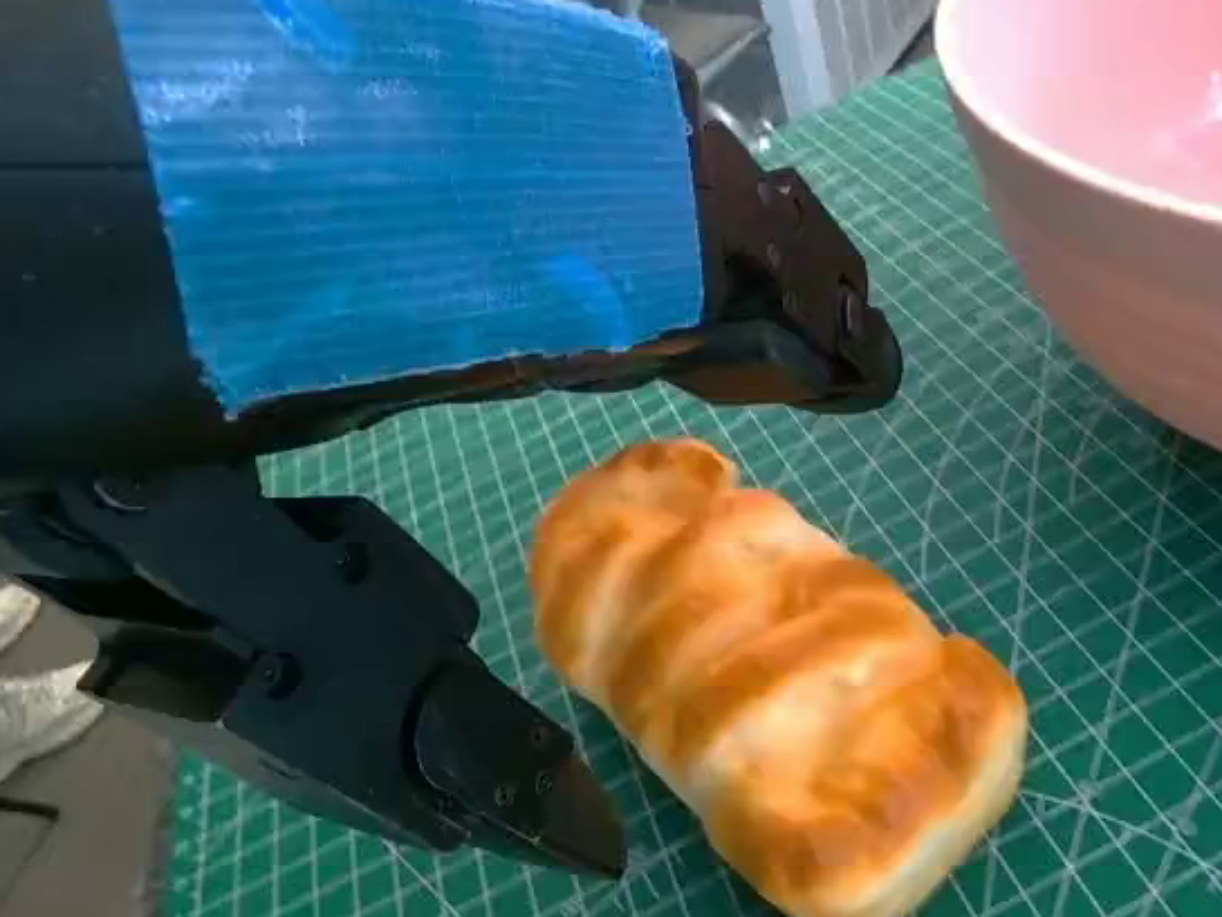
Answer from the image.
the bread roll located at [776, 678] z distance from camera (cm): 15.2
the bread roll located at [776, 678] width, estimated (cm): 5.7
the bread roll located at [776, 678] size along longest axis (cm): 11.1
